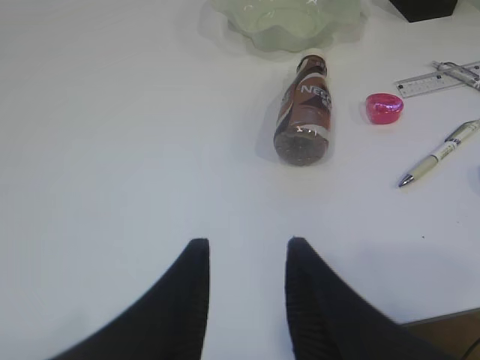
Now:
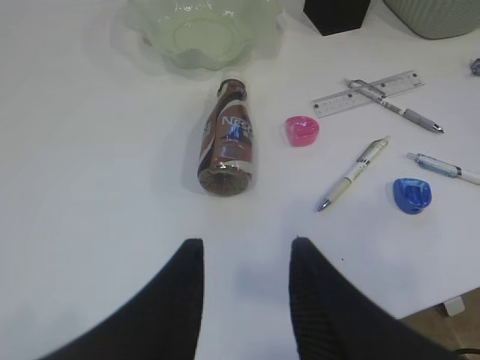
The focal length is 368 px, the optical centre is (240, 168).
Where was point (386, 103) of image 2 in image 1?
[479, 87]
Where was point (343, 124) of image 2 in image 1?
[431, 105]
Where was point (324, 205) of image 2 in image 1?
[406, 181]
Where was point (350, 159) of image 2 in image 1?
[438, 138]
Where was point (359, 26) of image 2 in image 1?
[450, 13]
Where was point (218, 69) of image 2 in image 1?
[298, 51]
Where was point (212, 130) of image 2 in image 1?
[291, 98]
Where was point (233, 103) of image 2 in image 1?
[313, 75]
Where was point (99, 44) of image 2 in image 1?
[188, 30]
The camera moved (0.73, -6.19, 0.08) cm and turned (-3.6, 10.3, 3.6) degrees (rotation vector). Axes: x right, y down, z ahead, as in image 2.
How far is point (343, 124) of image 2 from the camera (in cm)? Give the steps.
Match in image 1: (431, 105)
Lens distortion: small
Corrected for the turn = (431, 105) rotated by (3.6, -10.3, -3.6) degrees = (351, 77)
Shift in y = 77 - 124 = -47 px
Pixels from centre = 77 - 168 = -91 px
Depth = (focal length × move down - pixels from centre × move ahead) / shift = (368 × (-6.19) - (-91) × 0.08) / (-47) = (-2277.92 - (-7.28)) / (-47) = -2270.64 / (-47) = 48.3 cm
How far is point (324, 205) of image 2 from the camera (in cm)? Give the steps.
Match in image 1: (406, 181)
Lens distortion: small
Corrected for the turn = (406, 181) rotated by (3.6, -10.3, -3.6) degrees = (331, 150)
Shift in y = 150 - 205 = -55 px
Pixels from centre = 150 - 168 = -18 px
Depth = (focal length × move down - pixels from centre × move ahead) / shift = (368 × (-6.19) - (-18) × 0.08) / (-55) = (-2277.92 - (-1.44)) / (-55) = -2276.48 / (-55) = 41.4 cm
